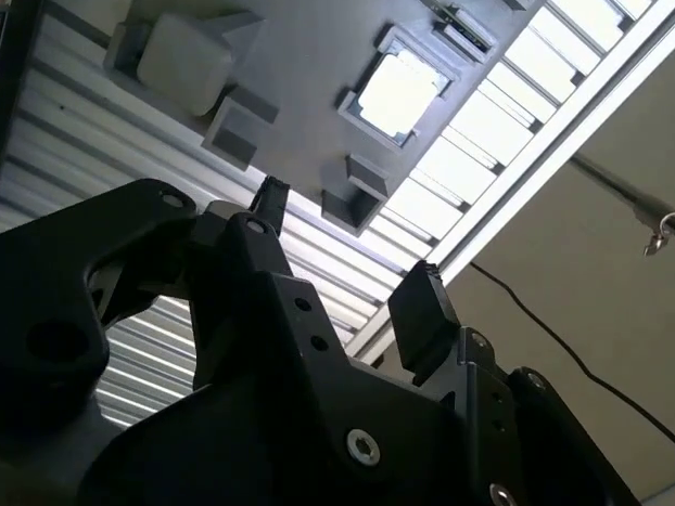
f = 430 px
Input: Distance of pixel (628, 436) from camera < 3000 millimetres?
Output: Yes.
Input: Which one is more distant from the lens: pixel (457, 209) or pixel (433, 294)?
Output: Pixel (457, 209).
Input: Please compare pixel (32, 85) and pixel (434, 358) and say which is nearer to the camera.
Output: Pixel (434, 358).
